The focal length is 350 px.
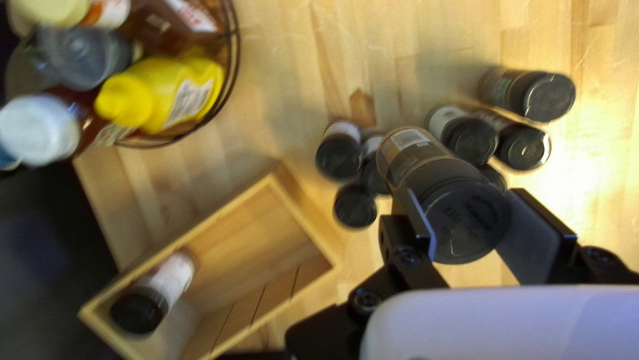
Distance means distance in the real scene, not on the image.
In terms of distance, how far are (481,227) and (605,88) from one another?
0.35 m

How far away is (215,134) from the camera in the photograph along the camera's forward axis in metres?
0.44

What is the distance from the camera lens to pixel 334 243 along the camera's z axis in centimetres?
44.3

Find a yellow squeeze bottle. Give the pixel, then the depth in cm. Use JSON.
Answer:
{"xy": [159, 93], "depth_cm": 28.5}

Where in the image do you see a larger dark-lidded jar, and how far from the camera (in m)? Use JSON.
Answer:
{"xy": [426, 160], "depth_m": 0.179}

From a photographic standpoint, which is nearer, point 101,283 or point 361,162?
point 361,162

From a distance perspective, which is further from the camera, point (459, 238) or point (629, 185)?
point (629, 185)

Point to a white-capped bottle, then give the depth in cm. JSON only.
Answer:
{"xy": [39, 127], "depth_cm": 26.9}

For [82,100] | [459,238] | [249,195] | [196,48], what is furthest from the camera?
[249,195]

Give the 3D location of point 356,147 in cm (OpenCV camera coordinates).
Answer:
(3.6, -3.6, 32.3)

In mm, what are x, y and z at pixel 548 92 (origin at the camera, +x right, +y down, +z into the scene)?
(188, -77, 284)

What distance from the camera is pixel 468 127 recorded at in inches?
12.00

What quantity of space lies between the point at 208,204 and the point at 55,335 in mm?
370

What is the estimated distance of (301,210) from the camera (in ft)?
1.34

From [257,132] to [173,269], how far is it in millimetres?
206

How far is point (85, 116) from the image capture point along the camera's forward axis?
298 millimetres

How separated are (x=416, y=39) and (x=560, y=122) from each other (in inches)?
7.54

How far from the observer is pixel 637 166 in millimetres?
408

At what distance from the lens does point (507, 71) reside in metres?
0.34

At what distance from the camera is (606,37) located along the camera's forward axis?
0.36m
